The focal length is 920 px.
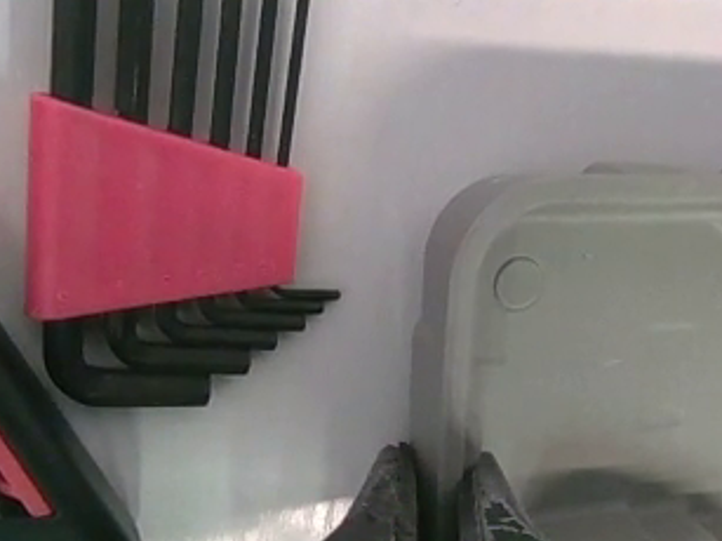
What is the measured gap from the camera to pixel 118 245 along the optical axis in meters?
0.125

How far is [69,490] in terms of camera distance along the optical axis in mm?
122

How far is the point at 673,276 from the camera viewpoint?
0.150 metres

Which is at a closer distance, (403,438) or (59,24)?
(59,24)

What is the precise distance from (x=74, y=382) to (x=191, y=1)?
53mm

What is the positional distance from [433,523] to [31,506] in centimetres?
5.6

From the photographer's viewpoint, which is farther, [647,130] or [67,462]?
[647,130]

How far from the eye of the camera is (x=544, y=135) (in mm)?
145

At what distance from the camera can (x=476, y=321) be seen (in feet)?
0.471

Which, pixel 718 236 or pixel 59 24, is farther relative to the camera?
pixel 718 236

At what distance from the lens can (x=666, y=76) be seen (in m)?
0.149

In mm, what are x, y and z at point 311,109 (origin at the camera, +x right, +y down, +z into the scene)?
(-7, -23, 134)

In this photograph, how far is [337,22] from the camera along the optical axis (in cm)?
13.3

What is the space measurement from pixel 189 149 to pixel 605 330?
7.2cm

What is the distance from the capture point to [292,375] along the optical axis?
0.465 ft

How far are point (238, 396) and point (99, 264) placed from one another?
1.17 inches

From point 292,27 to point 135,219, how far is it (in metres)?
0.034

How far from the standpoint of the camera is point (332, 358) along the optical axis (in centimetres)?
14.3

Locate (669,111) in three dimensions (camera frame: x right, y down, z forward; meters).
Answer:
(0.051, -0.026, 0.150)

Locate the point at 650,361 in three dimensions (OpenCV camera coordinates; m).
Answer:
(0.049, 0.015, 0.152)
